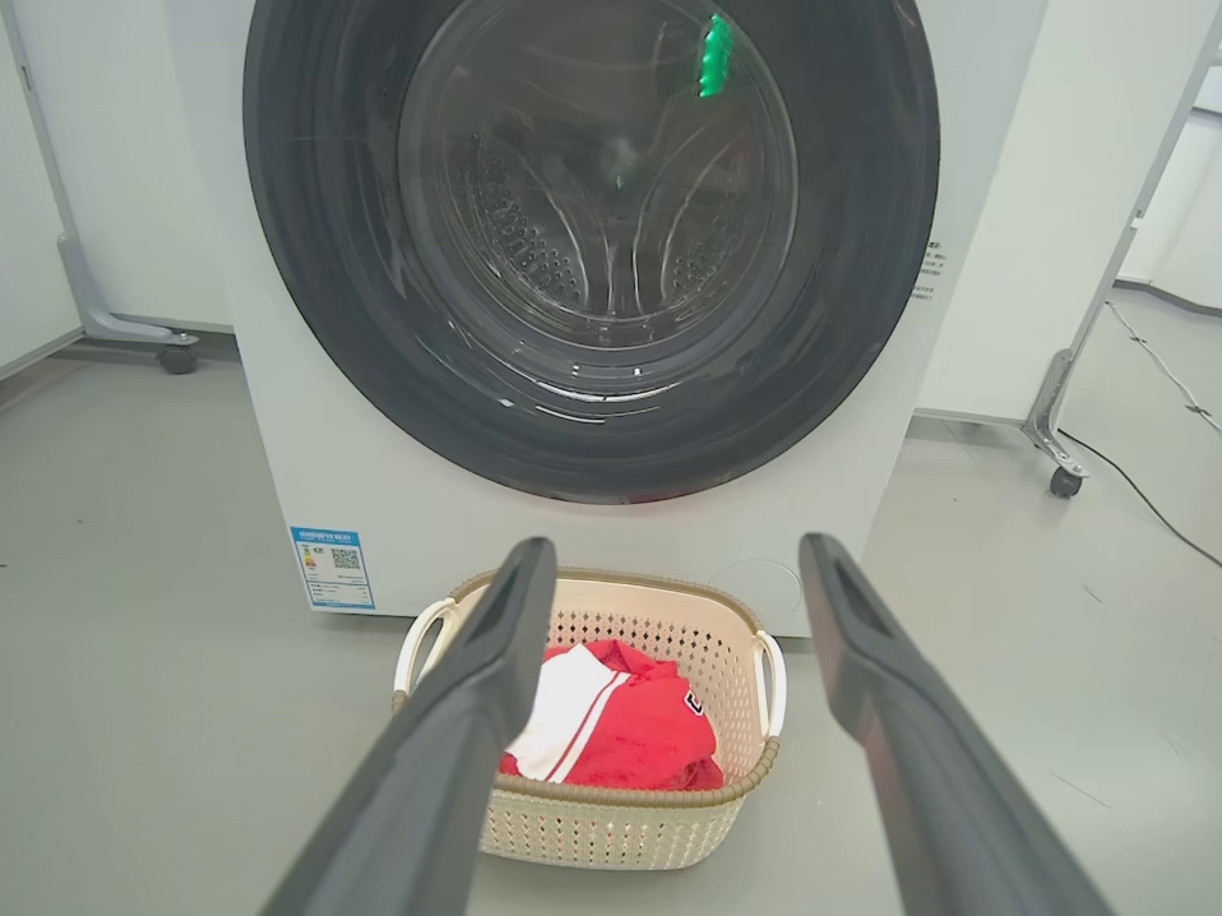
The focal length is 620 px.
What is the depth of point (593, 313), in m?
0.547
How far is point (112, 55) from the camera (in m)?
0.819
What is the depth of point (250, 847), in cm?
43.5
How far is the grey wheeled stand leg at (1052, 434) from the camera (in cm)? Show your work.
Actual span ~ 24.3 cm
Opposite edges: (1046, 375), (1060, 496)
Apparent span = sqrt((1060 - 1046)**2 + (496 - 375)**2) = 122 px
Distance from the camera = focal length * actual span / apparent span = 620 * 24.3 / 122 = 123.5 cm
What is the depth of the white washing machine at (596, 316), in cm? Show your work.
Actual span ~ 59.4 cm
Opposite edges: (234, 316), (942, 316)
Apparent span = 942 - 234 = 708 px
Distance from the camera = focal length * actual span / apparent span = 620 * 59.4 / 708 = 52.0 cm
